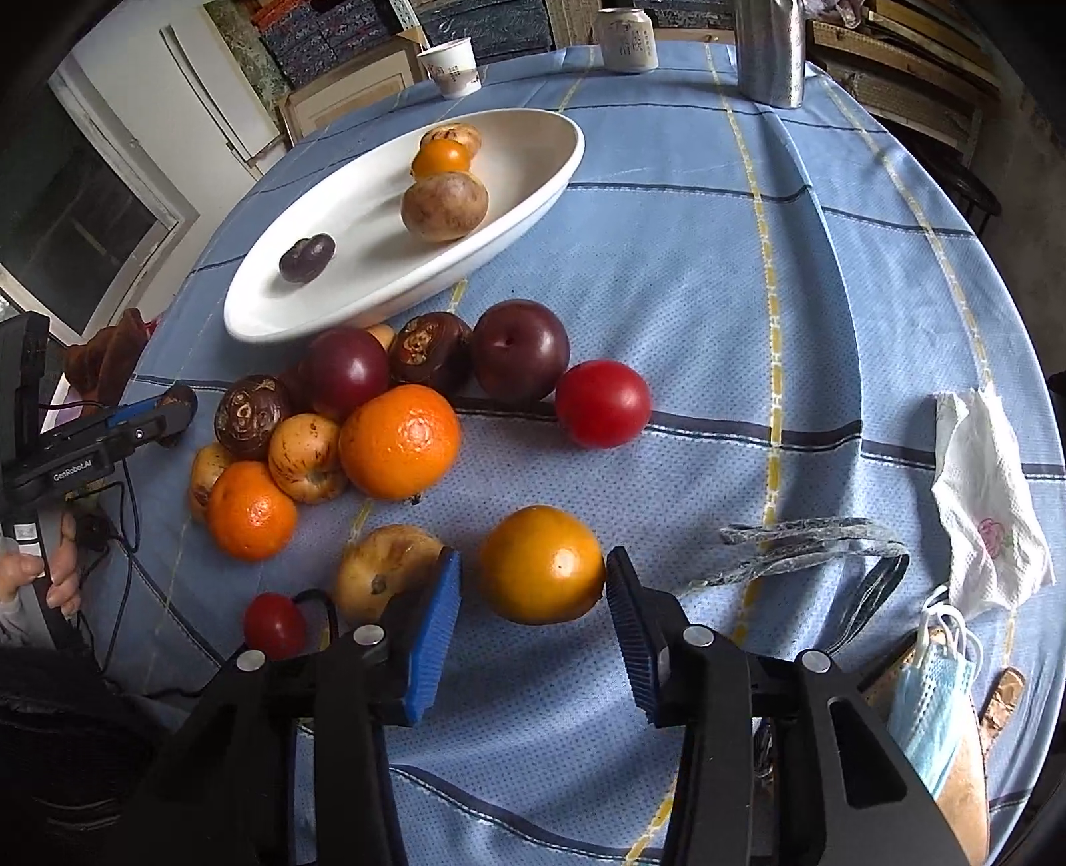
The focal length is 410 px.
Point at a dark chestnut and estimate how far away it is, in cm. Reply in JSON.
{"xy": [257, 404], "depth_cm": 15.2}
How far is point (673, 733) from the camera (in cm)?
10.3
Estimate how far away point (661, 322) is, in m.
0.165
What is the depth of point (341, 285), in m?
0.214
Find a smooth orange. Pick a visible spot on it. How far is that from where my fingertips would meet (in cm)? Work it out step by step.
Where the fingertips would meet: pixel (539, 567), depth ~ 12.9 cm
Smooth orange: pixel (401, 440), depth ~ 13.2 cm
Forward = object depth - fingertip depth = 13.2 - 12.9 = 0.3 cm
Right of the fingertips ~ -4.6 cm
Down from the fingertips ~ -4.1 cm
Distance = sqrt(forward**2 + right**2 + down**2) = sqrt(0.3**2 + (-4.6)**2 + (-4.1)**2) = 6.2 cm
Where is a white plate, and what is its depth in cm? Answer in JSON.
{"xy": [379, 272], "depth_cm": 20.6}
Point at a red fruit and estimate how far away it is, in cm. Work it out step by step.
Location: (601, 398)
Edge pixels: (555, 404), (651, 404)
Apparent size = 651 - 555 = 96 px
Physical size ~ 3.2 cm
Distance = focal length * physical size / apparent size = 410 * 3.2 / 96 = 13.7 cm
